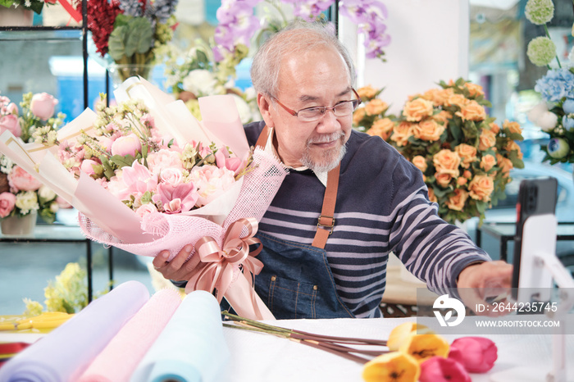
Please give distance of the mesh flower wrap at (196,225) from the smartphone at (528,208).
0.51 m

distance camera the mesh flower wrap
1.17 m

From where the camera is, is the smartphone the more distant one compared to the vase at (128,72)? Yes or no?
no

